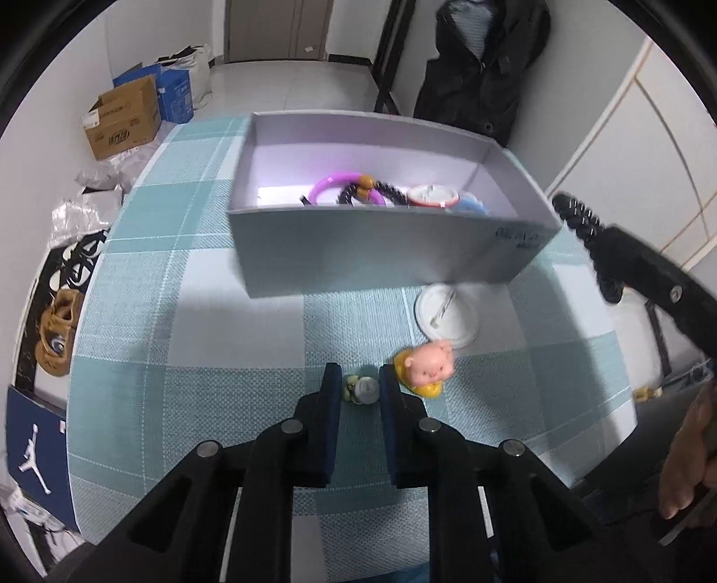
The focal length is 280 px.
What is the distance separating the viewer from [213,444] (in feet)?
0.22

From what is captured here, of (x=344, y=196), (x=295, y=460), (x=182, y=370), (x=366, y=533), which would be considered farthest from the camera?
(x=344, y=196)

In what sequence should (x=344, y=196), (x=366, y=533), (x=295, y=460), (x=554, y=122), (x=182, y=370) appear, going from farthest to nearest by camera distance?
(x=554, y=122) > (x=344, y=196) > (x=182, y=370) > (x=366, y=533) > (x=295, y=460)

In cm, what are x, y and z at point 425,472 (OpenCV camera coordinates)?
(1.9, 4.6, 6.5)

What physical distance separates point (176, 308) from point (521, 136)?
0.60m

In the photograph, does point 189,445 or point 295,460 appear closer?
point 295,460

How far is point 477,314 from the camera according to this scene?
0.17 metres

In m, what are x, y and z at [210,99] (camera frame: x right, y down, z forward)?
(-0.809, -1.129, 1.034)

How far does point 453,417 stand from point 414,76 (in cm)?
125.8

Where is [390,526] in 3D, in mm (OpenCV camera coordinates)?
(16, 104, 99)

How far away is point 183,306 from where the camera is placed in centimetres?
13.1

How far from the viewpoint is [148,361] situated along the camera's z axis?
112 millimetres

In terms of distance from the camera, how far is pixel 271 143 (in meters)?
0.15

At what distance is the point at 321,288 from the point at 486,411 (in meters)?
0.12

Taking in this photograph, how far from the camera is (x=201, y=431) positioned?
0.344 ft

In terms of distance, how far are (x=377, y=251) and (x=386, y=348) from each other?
0.05 m

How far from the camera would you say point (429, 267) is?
14.8 cm

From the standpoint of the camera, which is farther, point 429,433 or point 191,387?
point 191,387

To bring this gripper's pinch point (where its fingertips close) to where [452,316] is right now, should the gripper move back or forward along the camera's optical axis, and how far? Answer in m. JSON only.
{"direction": "forward", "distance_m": 0.028}

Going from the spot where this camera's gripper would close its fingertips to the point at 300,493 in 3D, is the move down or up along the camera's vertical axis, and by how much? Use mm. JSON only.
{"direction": "down", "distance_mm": 49}

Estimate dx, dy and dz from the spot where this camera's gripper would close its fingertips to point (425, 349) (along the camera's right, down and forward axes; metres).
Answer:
(0.032, -0.015, -0.005)

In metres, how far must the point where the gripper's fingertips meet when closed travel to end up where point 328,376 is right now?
0.03

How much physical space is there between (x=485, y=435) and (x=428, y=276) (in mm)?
97

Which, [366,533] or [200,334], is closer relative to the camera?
[366,533]

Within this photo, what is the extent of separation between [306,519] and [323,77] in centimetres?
205.6

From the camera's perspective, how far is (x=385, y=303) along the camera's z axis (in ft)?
0.52

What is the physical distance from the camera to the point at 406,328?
15.2cm
